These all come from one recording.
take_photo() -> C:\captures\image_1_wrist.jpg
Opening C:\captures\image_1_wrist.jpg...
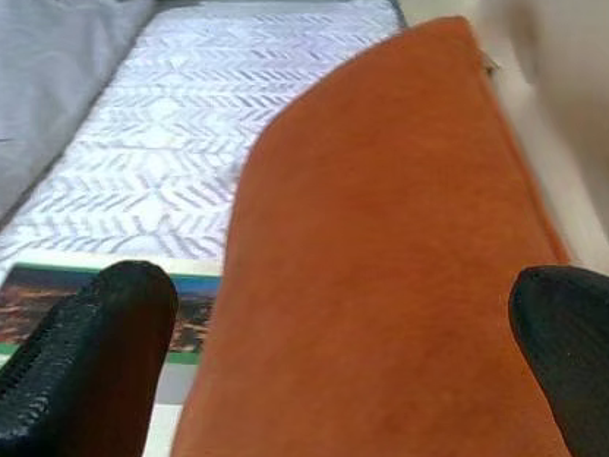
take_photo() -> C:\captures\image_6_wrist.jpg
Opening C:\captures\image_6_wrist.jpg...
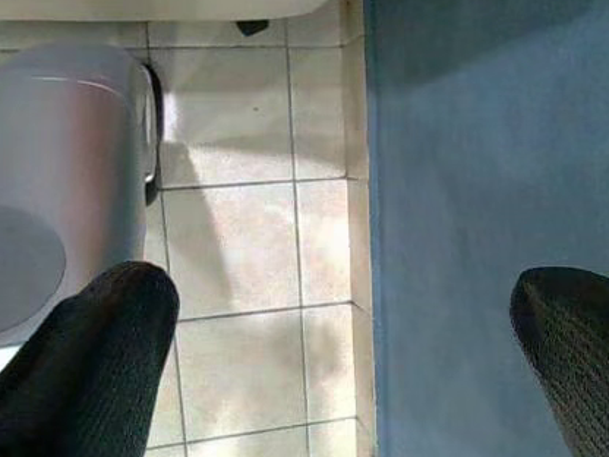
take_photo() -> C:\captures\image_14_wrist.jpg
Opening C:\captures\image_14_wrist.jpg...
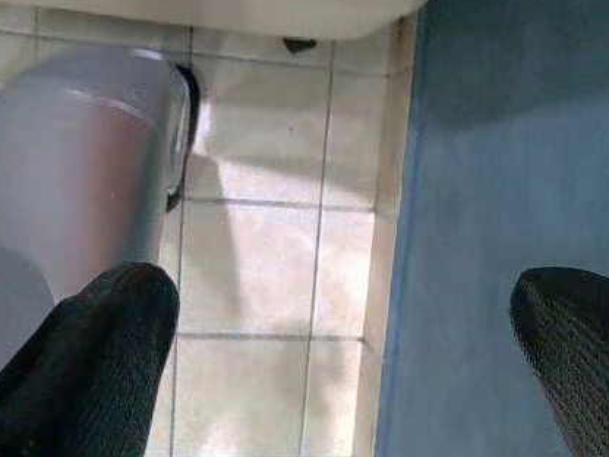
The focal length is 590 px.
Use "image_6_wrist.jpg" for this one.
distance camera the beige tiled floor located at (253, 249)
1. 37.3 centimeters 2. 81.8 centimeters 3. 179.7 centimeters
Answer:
2. 81.8 centimeters
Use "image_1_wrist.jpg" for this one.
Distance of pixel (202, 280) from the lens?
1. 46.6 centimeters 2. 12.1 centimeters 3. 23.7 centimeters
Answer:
1. 46.6 centimeters
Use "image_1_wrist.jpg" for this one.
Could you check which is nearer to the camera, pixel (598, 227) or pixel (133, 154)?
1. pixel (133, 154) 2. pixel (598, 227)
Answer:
2. pixel (598, 227)
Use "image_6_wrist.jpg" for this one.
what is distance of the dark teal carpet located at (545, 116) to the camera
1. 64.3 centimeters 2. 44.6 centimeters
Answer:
2. 44.6 centimeters
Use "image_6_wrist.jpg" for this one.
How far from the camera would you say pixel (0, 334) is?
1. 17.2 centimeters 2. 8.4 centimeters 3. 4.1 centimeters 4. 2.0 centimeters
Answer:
1. 17.2 centimeters
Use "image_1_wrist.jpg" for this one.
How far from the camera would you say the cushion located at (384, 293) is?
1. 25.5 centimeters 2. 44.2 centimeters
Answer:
1. 25.5 centimeters
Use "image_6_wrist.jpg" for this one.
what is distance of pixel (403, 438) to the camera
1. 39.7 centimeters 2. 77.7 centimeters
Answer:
2. 77.7 centimeters
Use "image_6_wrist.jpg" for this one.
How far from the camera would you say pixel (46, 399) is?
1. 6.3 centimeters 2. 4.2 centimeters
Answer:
1. 6.3 centimeters
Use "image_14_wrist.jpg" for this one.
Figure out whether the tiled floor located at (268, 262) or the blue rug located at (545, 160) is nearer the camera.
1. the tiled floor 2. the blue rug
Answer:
2. the blue rug
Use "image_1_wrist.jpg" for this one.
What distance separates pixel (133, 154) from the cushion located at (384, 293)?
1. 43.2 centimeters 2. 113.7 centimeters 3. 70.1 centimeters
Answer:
1. 43.2 centimeters
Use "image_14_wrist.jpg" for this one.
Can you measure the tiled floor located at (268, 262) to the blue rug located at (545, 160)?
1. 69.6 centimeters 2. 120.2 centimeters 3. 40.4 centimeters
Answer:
3. 40.4 centimeters
